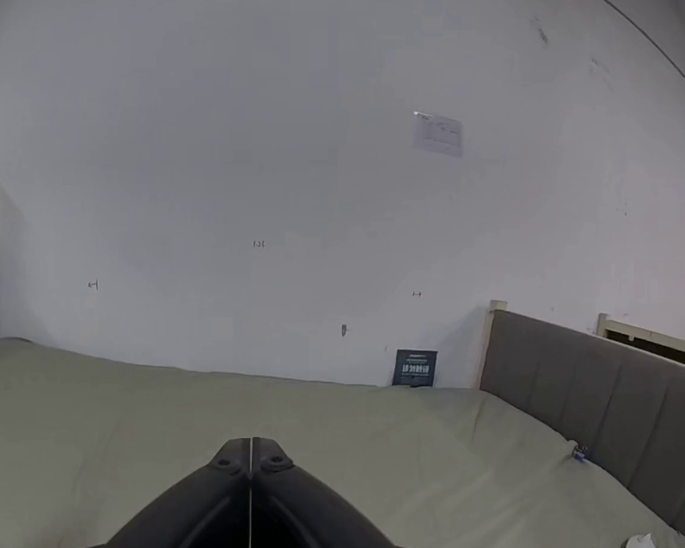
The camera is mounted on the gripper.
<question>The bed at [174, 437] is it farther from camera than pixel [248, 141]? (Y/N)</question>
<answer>N</answer>
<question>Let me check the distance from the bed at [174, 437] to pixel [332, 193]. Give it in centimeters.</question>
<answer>94.4 centimeters</answer>
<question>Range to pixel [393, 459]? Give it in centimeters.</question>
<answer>68.2 centimeters</answer>
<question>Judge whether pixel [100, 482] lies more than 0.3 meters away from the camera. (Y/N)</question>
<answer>Y</answer>
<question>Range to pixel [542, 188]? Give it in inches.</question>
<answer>55.5 inches</answer>
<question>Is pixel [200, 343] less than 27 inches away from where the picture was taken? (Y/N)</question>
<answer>N</answer>
